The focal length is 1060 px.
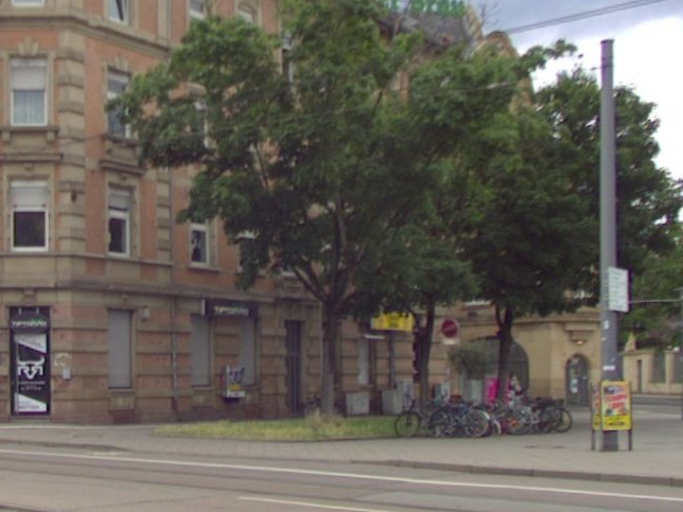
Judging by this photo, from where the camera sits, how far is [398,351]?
149 ft

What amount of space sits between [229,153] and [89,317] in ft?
25.3

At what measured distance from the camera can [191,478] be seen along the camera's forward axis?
53.6 ft

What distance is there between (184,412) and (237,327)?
158 inches

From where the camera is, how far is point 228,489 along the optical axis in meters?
14.6

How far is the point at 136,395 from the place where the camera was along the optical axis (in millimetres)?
31959

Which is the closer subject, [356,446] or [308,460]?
[308,460]

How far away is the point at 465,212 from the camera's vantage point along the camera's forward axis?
39.1m

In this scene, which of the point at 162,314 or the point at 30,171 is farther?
the point at 162,314

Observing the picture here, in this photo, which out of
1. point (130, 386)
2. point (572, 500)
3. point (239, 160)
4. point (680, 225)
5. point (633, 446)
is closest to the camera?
point (572, 500)

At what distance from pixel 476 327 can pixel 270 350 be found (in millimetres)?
23585

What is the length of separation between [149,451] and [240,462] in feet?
10.9

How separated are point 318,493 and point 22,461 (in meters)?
7.82

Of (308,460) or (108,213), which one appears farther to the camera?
(108,213)

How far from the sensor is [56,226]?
29.9m

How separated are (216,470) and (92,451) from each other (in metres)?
5.67

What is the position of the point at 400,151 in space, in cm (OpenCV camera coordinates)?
(129, -242, 2689)

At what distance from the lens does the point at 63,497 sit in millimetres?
12842

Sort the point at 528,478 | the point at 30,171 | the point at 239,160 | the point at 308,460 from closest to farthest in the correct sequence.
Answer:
the point at 528,478 < the point at 308,460 < the point at 239,160 < the point at 30,171

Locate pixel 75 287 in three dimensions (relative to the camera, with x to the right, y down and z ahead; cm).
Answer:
(-753, 82, 2979)

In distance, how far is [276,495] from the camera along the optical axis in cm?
1394

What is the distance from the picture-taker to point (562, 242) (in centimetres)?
3643

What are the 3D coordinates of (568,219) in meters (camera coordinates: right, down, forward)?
(6.76, -1.00, 35.77)
